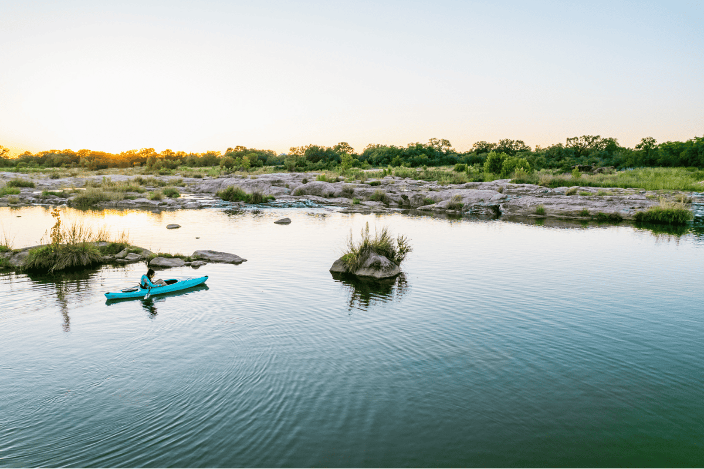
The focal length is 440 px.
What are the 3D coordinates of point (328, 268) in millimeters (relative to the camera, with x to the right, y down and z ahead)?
(-748, 1088, 14250)

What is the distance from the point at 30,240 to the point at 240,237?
8023 mm

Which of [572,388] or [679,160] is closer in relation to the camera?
[572,388]

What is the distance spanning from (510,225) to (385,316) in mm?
18729

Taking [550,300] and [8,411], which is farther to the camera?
[550,300]

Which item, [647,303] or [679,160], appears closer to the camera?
[647,303]

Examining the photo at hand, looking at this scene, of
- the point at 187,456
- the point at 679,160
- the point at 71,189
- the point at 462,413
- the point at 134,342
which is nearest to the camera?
the point at 187,456

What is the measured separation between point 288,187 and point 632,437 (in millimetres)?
42734

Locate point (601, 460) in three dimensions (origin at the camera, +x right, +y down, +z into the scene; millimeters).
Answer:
(2820, 2555, 4988)

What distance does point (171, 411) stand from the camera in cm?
575

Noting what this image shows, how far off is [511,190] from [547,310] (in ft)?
103

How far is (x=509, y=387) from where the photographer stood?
6562mm

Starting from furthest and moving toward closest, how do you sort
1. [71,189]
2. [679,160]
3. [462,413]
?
[679,160] > [71,189] > [462,413]

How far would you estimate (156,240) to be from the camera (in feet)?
60.4

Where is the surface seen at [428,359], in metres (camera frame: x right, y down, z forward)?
(1.29, 2.11, 7.47)

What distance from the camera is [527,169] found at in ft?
166

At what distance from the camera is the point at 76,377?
6.66 metres

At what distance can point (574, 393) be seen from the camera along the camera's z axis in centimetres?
645

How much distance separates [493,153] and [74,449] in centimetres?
5422

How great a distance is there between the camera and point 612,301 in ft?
36.1

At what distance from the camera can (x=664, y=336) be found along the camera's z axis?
8.80m

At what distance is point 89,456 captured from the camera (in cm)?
489

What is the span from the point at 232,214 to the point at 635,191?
32.5 metres
